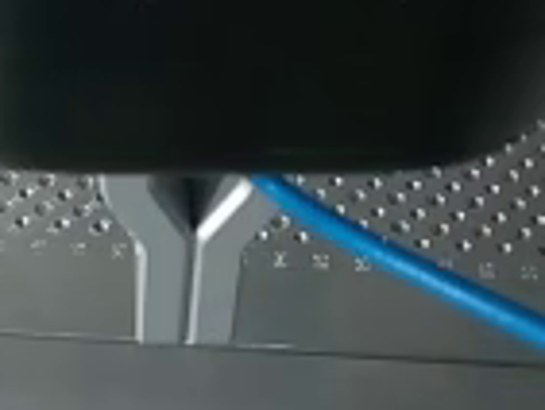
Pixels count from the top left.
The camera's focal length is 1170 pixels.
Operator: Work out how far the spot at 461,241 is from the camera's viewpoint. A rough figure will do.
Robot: 0.61 m
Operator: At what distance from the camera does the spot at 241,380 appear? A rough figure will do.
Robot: 0.53 m
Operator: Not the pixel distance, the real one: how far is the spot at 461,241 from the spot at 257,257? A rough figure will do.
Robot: 0.10 m
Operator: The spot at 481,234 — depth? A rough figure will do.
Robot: 0.61 m
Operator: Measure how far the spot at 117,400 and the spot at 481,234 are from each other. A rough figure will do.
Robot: 0.21 m
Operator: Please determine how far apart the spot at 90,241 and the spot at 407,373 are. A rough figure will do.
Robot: 0.16 m
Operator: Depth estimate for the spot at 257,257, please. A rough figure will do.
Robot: 0.58 m
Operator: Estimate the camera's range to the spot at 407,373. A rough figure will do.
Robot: 0.55 m
